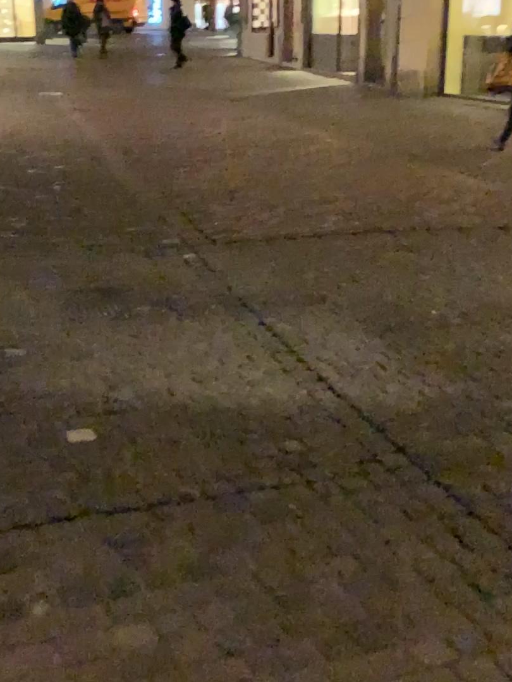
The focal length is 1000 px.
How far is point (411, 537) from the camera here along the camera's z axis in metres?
2.63

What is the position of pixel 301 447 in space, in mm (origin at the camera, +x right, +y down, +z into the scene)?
(146, 337, 3157)

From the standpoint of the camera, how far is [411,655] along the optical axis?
6.99ft

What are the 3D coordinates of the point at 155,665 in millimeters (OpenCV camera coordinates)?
(-210, 676, 2075)

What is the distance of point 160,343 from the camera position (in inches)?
162

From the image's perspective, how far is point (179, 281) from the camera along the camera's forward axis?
4.96 meters

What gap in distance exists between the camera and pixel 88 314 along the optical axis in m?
4.46

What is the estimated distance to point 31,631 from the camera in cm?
218

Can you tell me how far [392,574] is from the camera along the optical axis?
2442 mm

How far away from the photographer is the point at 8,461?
3.02 m

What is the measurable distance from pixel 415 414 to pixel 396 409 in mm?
72

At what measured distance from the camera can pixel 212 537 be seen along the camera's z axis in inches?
103

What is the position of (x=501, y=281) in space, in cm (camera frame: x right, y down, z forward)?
(121, -29, 493)
